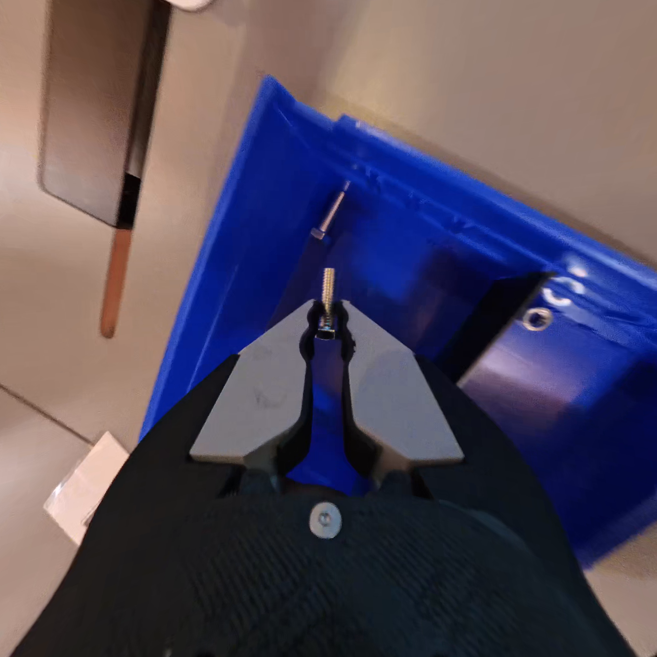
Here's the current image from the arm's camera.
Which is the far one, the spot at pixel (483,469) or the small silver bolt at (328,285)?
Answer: small silver bolt at (328,285)
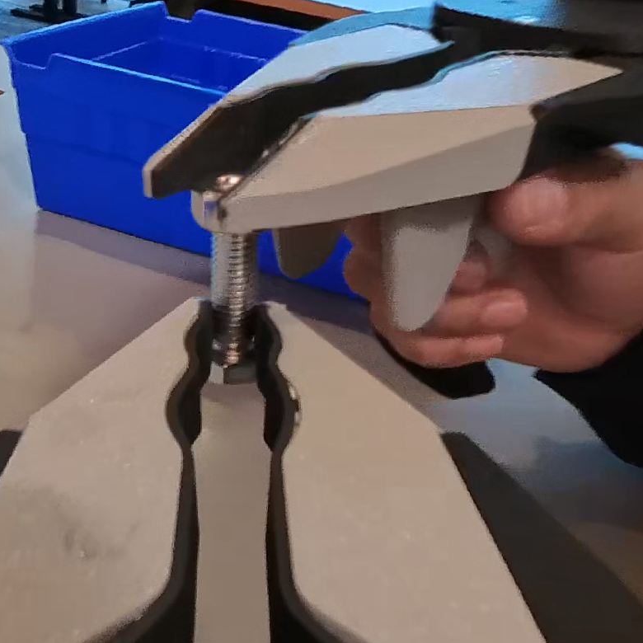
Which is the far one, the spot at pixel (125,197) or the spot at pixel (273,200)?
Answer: spot at pixel (125,197)
